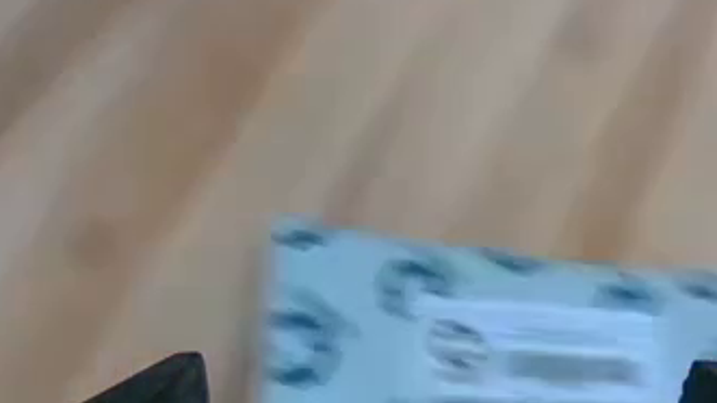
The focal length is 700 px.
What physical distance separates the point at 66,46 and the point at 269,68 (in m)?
0.074

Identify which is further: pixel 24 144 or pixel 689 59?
pixel 689 59

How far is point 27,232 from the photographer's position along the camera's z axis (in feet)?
0.810

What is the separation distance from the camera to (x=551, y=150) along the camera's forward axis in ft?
0.991

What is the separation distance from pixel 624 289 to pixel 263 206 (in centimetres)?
14.0

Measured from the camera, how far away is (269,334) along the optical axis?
25.9 centimetres

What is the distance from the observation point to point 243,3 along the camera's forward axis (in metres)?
0.282

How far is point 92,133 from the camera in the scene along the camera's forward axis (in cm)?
25.9

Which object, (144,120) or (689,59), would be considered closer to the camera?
(144,120)

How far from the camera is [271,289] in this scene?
0.861 ft

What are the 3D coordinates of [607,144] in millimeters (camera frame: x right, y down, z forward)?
(110, -25, 309)

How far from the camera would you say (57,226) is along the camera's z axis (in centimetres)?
25.0

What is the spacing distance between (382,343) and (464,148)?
9.6cm

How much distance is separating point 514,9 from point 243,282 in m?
0.166

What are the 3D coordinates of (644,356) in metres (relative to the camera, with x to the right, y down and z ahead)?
(0.104, 0.056, 0.246)

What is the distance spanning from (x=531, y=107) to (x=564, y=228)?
54 mm

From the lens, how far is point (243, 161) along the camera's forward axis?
27.0 centimetres

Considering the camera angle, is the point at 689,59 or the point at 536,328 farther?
the point at 689,59

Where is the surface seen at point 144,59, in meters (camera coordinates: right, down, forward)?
(-0.079, -0.052, 0.268)

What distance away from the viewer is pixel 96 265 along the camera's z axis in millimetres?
250

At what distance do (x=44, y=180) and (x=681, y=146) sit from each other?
0.267 m
